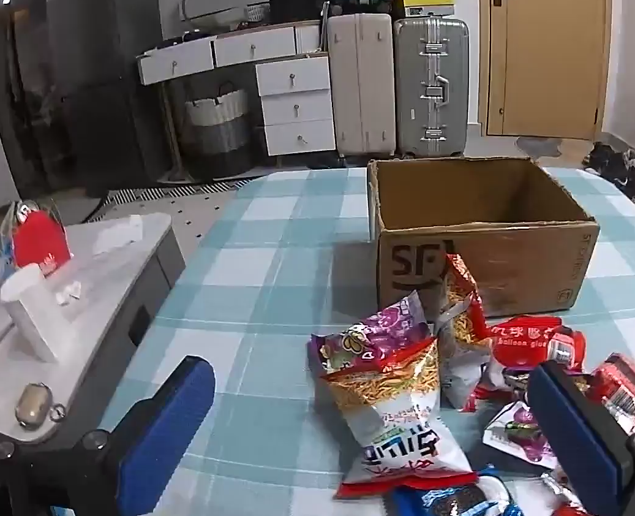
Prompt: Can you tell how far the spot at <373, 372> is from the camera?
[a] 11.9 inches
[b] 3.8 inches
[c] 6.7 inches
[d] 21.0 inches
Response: [a]

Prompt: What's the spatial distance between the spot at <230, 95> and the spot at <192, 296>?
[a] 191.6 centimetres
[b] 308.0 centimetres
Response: [a]

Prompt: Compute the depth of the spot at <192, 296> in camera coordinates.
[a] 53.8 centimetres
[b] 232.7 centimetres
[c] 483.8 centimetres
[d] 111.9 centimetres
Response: [a]

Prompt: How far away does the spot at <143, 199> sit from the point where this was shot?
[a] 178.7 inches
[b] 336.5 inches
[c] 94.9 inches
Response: [c]

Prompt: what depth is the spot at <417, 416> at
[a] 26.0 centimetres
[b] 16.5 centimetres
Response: [a]

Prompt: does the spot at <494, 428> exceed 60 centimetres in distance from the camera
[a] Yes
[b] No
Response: [b]

